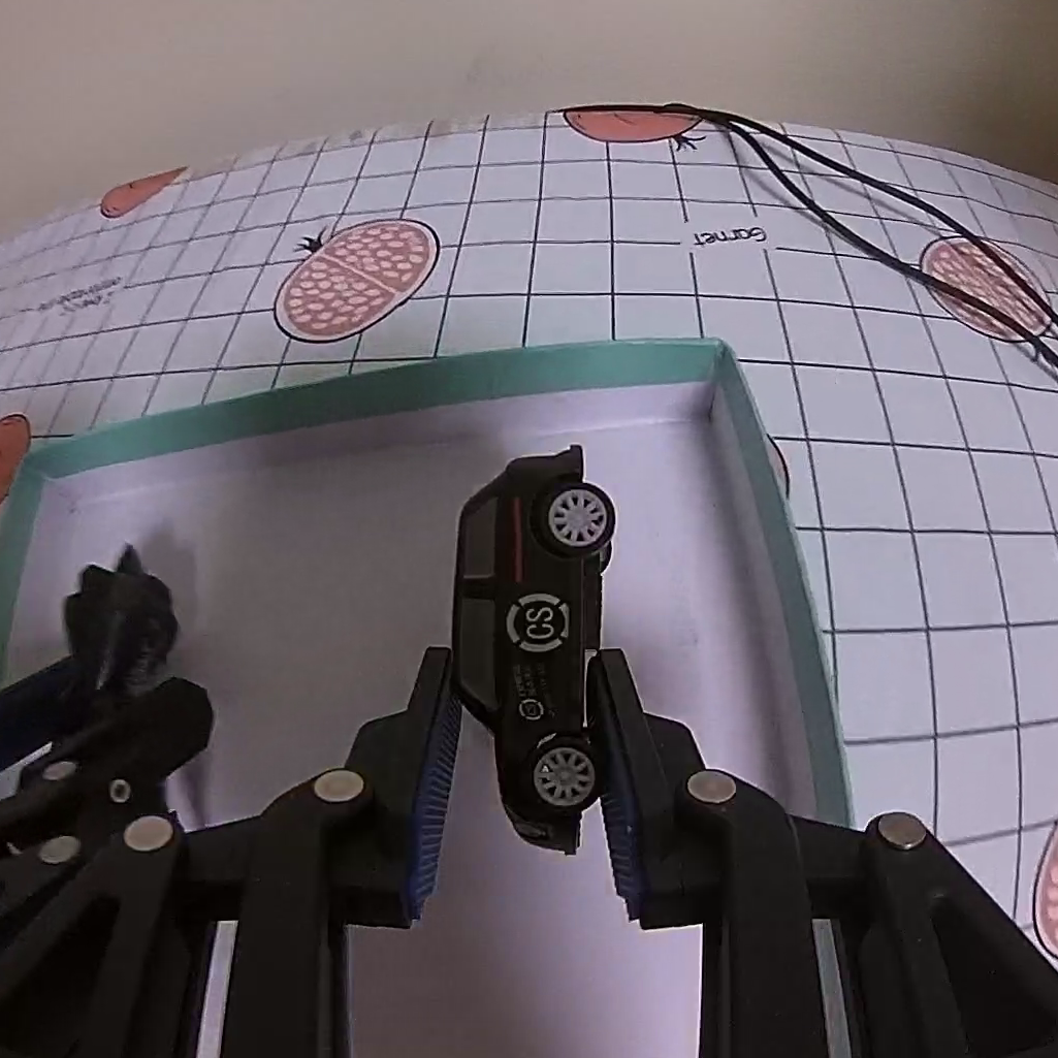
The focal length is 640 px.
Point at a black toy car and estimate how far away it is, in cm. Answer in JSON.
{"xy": [536, 530], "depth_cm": 10.5}
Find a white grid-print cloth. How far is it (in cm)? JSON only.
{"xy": [1023, 609], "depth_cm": 14.2}
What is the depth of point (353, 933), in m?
0.126
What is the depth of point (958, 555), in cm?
15.3
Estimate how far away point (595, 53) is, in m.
0.276
